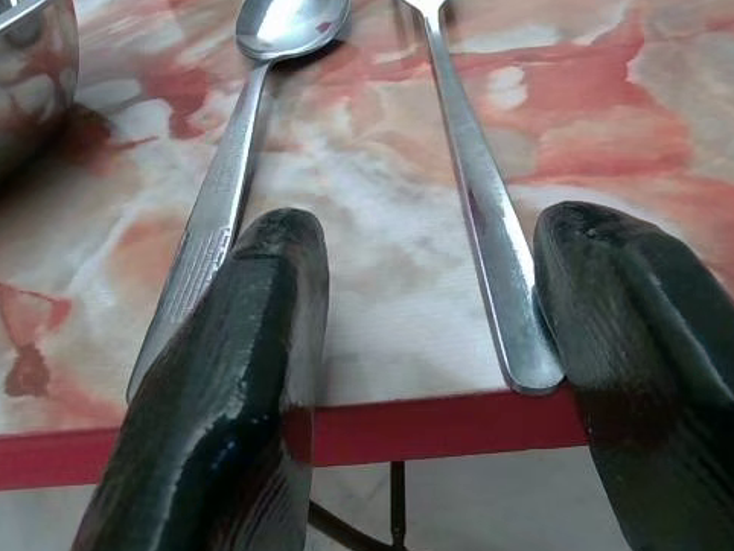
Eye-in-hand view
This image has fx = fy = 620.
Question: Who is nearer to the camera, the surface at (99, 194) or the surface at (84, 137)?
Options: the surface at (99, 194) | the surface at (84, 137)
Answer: the surface at (99, 194)

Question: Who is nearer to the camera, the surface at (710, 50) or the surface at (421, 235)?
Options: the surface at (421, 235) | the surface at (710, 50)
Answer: the surface at (421, 235)

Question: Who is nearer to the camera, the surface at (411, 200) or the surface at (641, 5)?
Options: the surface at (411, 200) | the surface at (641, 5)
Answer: the surface at (411, 200)

